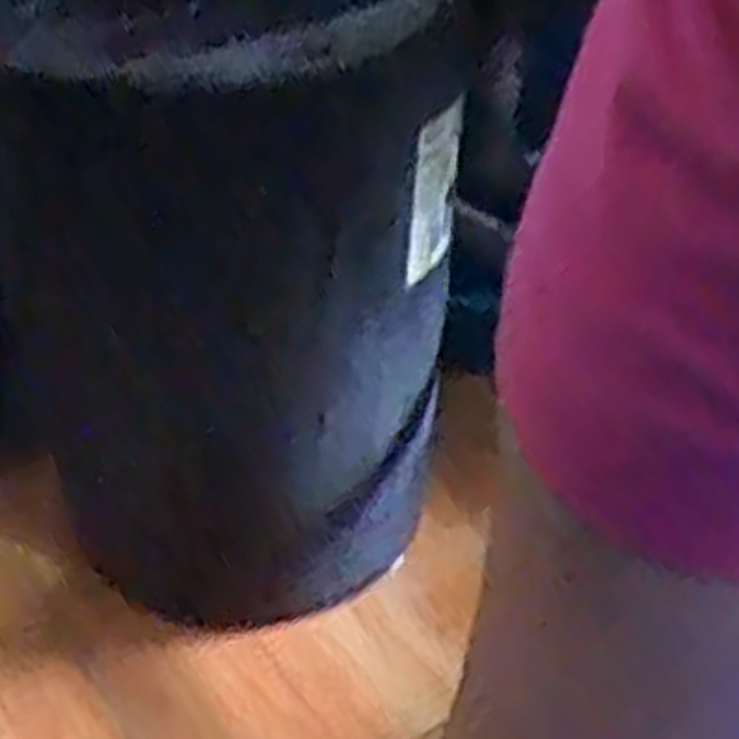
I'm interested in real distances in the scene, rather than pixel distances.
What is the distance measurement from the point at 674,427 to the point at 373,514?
0.695 metres

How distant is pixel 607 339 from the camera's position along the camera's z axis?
0.257m

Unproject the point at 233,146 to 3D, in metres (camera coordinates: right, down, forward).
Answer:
(-0.071, -0.117, 0.628)

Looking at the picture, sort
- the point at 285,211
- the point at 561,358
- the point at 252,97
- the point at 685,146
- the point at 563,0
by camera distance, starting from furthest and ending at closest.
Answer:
the point at 563,0, the point at 285,211, the point at 252,97, the point at 561,358, the point at 685,146

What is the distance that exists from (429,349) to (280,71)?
0.997 ft

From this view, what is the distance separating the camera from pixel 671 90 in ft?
0.766

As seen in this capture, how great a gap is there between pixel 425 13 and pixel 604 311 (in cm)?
49.1

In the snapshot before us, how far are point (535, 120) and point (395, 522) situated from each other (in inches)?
16.09

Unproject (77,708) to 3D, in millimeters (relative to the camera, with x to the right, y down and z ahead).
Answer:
(-212, 245, 868)

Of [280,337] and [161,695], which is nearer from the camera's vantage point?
[280,337]

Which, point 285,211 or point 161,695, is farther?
point 161,695

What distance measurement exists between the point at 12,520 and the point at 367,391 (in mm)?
406

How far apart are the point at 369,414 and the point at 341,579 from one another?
0.615ft

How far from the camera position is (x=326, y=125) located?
0.661 metres

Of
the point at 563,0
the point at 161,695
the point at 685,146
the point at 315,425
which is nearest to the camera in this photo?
the point at 685,146

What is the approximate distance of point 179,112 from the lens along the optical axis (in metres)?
0.587

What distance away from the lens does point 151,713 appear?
89.3 centimetres

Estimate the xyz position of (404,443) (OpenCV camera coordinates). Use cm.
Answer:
(2.6, 5.6, 91.7)

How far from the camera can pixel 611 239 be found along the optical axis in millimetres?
256

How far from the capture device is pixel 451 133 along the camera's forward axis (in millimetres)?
780

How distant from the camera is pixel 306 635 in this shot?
3.157 ft

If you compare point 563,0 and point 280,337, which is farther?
point 563,0

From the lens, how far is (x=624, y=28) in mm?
245
